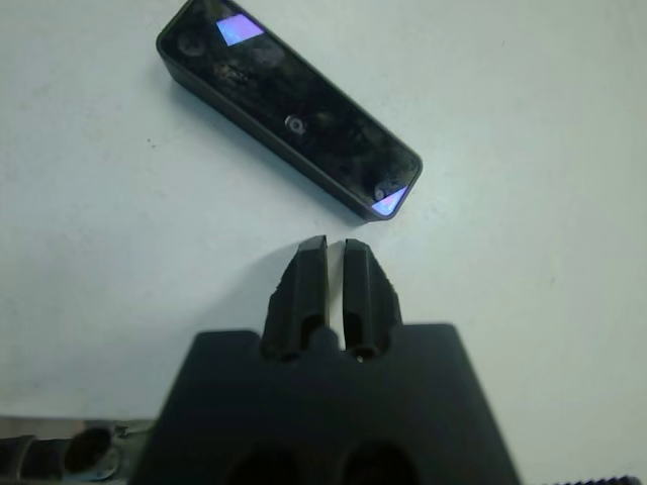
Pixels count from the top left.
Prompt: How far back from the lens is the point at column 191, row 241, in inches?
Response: 4.4

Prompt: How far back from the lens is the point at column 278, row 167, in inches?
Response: 4.7

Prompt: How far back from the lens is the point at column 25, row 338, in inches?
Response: 3.9

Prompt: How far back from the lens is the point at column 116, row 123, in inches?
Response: 4.1

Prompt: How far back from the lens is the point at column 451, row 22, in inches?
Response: 5.2

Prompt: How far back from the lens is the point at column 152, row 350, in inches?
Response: 4.3

